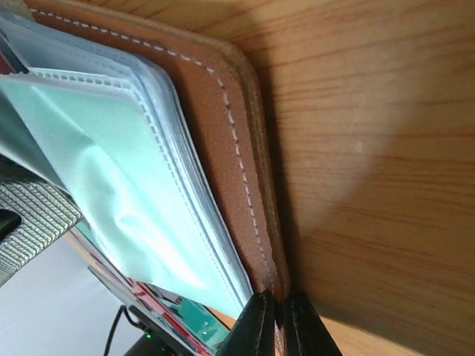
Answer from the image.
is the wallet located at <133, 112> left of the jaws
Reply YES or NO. YES
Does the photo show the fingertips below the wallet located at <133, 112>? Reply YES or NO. YES
